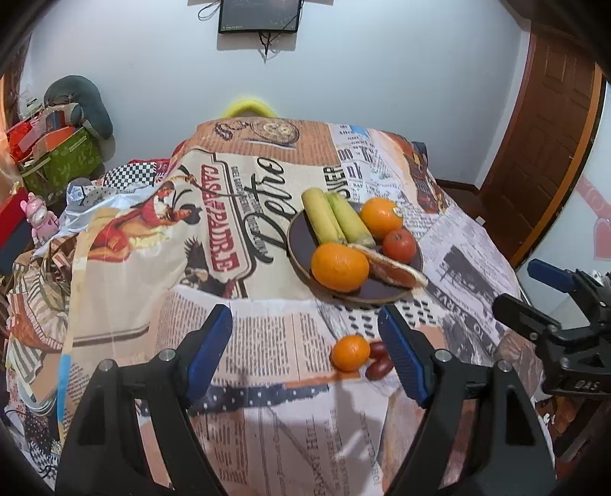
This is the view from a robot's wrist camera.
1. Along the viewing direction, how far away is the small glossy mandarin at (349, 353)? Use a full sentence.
From the viewpoint of this photo, the small glossy mandarin at (349, 353) is 7.7 in away.
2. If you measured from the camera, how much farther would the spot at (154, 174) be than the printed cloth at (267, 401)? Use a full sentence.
How much farther the spot at (154, 174) is than the printed cloth at (267, 401) from the camera: 18.7 in.
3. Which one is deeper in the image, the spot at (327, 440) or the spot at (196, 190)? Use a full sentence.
Between the spot at (196, 190) and the spot at (327, 440), the one lying at greater depth is the spot at (196, 190).
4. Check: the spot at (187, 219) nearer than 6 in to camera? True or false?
false
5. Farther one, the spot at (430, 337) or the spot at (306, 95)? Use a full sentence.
Between the spot at (430, 337) and the spot at (306, 95), the one lying at greater depth is the spot at (306, 95).
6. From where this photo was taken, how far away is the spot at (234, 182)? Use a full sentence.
The spot at (234, 182) lies at roughly 16.4 in from the camera.
